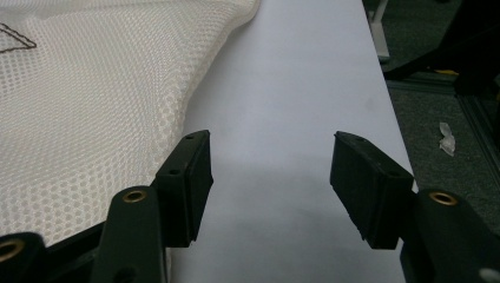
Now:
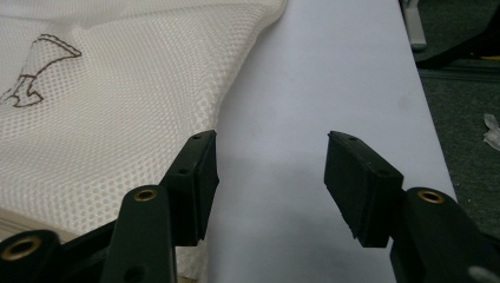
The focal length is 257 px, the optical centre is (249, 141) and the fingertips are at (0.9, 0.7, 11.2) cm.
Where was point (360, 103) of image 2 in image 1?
[331, 104]
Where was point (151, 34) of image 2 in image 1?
[116, 28]
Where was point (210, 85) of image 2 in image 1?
[177, 80]
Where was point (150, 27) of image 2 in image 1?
[115, 20]
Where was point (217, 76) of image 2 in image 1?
[185, 71]
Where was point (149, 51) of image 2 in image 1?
[113, 45]
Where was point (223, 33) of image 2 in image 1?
[192, 28]
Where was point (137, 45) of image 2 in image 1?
[100, 38]
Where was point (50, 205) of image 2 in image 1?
out of view
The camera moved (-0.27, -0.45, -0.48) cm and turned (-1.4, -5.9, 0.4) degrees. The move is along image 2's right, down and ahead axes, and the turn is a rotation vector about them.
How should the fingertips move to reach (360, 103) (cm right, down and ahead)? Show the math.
Same point in image 1: (331, 104)
Lens distortion: small
Corrected for the turn = (331, 104) rotated by (1.4, 5.9, -0.4) degrees = (361, 95)
Disparity in y = 95 − 103 = -8 px, too small to triangulate
Depth by eye ≈ 16.6 cm
Right of the camera = (x − centre x) × depth / focal length = (360 − 249) × 16.6 / 257 = 7.2 cm
Down from the camera = (y − centre y) × depth / focal length = (103 − 141) × 16.6 / 257 = -2.5 cm
From the fingertips = (right, down, depth) − fingertips = (7.2, -2.5, 16.6) − (0.9, 0.7, 11.2) = (6.3, -3.2, 5.4) cm
Between the fingers? no
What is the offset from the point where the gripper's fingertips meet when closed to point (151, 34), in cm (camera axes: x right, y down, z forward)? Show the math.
Same point in image 1: (116, 28)
Lens distortion: small
Corrected for the turn = (116, 28) rotated by (1.4, 5.9, -0.4) degrees = (146, 27)
Disparity in y = 27 − 34 = -7 px, too small to triangulate
Depth by eye ≈ 21.5 cm
Right of the camera = (x − centre x) × depth / focal length = (151 − 249) × 21.5 / 257 = -8.2 cm
Down from the camera = (y − centre y) × depth / focal length = (34 − 141) × 21.5 / 257 = -9.0 cm
From the fingertips = (right, down, depth) − fingertips = (-8.2, -9.0, 21.5) − (0.9, 0.7, 11.2) = (-9.1, -9.7, 10.3) cm
Between the fingers? no
